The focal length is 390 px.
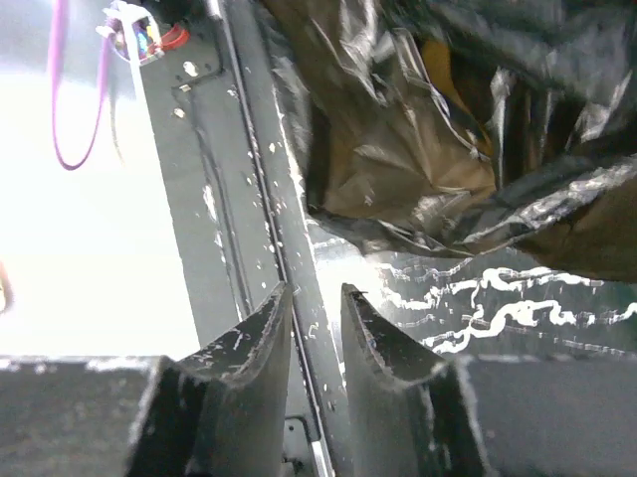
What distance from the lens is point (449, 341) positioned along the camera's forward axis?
408 millimetres

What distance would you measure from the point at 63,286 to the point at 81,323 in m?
0.056

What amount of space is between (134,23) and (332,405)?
534 millimetres

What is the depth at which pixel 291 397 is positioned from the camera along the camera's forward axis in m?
0.444

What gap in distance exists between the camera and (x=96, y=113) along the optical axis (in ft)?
1.664

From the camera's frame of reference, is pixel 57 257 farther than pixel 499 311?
Yes

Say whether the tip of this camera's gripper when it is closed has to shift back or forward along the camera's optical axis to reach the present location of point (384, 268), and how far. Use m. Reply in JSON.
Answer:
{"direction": "forward", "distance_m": 0.275}

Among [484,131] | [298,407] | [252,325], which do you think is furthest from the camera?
[298,407]

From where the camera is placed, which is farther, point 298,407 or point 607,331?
point 298,407

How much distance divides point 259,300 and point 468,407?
0.430m

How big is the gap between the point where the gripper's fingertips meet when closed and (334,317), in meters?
0.294

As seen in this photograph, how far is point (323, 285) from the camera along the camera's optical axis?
439 mm

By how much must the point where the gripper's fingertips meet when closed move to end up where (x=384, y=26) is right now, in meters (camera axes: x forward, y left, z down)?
(0.017, -0.029, -0.112)

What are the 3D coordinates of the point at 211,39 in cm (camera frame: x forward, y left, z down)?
(46.1, 13.2, -24.3)

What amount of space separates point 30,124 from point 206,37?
286mm

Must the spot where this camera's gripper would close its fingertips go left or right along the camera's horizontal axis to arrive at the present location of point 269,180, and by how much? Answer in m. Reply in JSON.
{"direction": "left", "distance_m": 0.061}

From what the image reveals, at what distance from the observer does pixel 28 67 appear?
1.752 feet

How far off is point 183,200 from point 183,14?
0.219 meters

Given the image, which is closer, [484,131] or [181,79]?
[484,131]

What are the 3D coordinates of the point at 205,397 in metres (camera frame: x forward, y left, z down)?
(0.045, 0.013, 0.018)

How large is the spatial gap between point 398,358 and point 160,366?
0.168ft

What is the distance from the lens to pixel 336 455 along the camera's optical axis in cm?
44.0

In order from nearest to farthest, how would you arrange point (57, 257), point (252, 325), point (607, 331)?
1. point (252, 325)
2. point (607, 331)
3. point (57, 257)

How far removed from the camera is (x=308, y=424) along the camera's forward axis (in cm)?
44.2

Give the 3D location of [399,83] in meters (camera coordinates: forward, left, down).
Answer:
(0.169, -0.034, -0.069)

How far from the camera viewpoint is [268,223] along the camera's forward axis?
1.488ft

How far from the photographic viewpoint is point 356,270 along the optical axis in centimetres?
43.1
